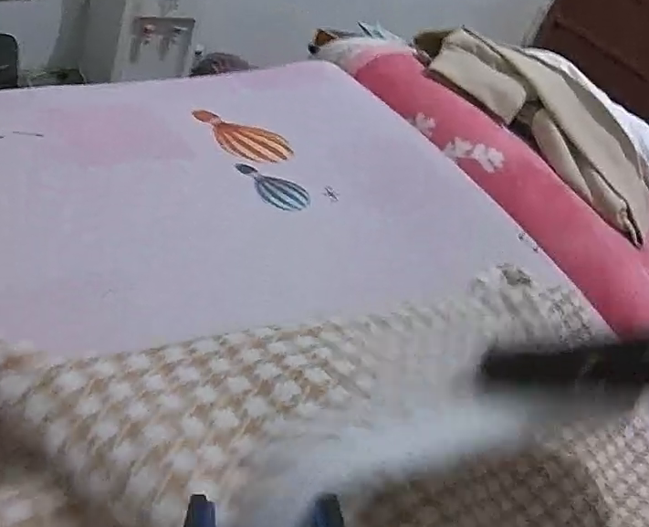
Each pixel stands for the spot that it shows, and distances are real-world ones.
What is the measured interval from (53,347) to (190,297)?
78 mm

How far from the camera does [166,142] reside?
1.318 ft

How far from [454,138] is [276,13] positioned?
1.469 m

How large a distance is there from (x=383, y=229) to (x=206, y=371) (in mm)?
231

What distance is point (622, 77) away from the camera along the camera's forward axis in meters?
2.496

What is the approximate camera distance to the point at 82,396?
16.6 cm

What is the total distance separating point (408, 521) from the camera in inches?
7.39

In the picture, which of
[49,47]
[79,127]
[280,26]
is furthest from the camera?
[280,26]

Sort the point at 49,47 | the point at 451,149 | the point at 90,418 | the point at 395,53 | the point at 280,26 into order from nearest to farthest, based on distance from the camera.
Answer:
the point at 90,418 < the point at 451,149 < the point at 395,53 < the point at 49,47 < the point at 280,26

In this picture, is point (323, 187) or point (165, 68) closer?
point (323, 187)

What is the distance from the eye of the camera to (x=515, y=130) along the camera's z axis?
0.615 metres

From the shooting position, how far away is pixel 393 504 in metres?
0.191

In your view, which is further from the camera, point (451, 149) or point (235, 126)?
point (451, 149)

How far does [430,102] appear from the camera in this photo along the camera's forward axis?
581mm

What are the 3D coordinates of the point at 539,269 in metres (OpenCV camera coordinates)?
(0.167, -0.001, 0.417)

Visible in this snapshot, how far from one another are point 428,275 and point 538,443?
15.3 centimetres

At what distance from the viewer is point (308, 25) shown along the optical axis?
75.31 inches

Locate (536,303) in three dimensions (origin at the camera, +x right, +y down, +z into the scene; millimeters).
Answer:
(129, 20, 325)

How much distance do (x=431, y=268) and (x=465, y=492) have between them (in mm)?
195

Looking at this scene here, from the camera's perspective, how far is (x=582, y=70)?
2.646m

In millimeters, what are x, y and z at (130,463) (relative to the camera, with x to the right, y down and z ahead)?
(-58, 59, 154)

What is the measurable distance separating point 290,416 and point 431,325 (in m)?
0.107
